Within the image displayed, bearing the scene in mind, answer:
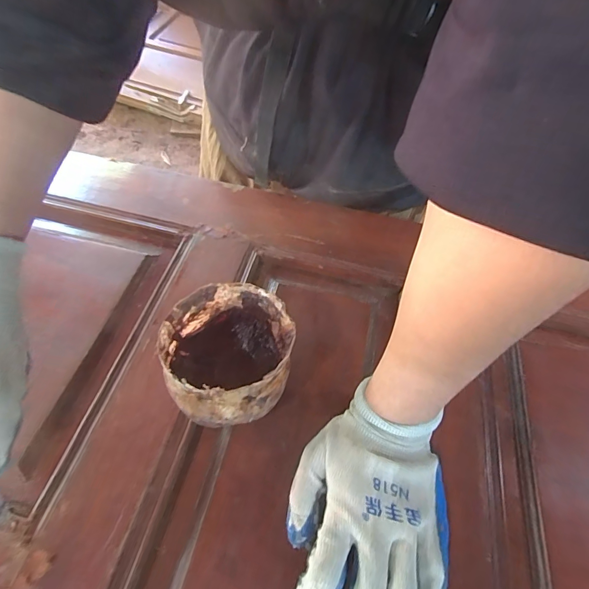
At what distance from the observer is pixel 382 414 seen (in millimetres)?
255

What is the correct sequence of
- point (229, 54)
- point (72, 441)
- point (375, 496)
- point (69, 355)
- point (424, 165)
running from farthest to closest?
point (229, 54) → point (69, 355) → point (72, 441) → point (375, 496) → point (424, 165)

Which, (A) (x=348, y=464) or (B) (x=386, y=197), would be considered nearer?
(A) (x=348, y=464)

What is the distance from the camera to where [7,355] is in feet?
0.729

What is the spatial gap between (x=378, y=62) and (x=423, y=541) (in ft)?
1.270

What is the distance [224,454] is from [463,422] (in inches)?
7.64

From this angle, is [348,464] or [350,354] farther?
[350,354]

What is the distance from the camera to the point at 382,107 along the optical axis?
1.211 ft

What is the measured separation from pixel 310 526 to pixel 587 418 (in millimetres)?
267

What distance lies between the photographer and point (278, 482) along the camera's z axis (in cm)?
27.8

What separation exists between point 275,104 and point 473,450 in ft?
1.203

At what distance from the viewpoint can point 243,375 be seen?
30.9 cm

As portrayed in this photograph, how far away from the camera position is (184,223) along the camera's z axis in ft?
1.369

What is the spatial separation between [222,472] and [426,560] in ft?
0.487

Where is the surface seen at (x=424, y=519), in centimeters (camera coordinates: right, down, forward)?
(8.5, 14.9, 24.8)

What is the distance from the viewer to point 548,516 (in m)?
0.285

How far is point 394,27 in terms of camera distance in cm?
32.8

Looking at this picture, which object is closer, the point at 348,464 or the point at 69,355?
the point at 348,464

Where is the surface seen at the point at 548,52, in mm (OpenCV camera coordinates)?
(63, -61, 94)

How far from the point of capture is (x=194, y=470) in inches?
11.42

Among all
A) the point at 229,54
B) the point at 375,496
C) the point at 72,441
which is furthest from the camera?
the point at 229,54

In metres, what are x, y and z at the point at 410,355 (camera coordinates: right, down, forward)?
(0.064, 0.034, 0.208)

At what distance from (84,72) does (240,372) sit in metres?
0.254
